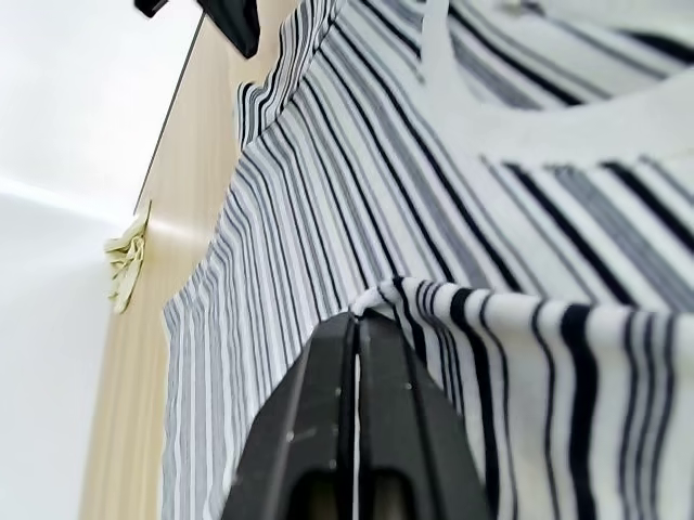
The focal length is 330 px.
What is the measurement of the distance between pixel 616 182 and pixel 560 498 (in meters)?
0.076

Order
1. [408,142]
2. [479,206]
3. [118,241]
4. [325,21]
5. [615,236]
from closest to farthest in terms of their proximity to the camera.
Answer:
[615,236] → [479,206] → [408,142] → [325,21] → [118,241]

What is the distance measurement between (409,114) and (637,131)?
7.8 centimetres

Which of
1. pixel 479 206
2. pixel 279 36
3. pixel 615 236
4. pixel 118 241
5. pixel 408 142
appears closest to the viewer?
pixel 615 236

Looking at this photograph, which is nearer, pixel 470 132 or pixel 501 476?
pixel 501 476

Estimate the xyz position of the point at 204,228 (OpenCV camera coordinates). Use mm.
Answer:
(-162, -61, 363)

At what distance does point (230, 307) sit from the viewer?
0.235 metres

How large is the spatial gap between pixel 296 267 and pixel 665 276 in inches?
5.70

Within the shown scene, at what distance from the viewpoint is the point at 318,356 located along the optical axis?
0.235 feet

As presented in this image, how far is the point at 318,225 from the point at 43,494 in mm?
772

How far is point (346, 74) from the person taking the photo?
0.558 feet

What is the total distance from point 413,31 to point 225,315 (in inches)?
8.01

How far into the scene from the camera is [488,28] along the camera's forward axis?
0.391 ft

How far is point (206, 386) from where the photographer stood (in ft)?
0.805

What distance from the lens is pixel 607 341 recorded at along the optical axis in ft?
0.239

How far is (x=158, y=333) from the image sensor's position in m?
0.423

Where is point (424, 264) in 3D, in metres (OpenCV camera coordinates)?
(0.026, -0.007, 0.116)

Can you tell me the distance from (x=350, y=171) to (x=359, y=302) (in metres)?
0.073

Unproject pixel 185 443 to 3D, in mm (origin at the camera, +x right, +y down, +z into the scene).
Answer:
(-135, 131, 270)

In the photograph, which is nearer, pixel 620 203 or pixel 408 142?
pixel 620 203

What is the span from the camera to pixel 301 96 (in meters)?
0.211

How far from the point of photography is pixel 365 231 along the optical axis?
142 mm

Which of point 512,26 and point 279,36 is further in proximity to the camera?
point 279,36
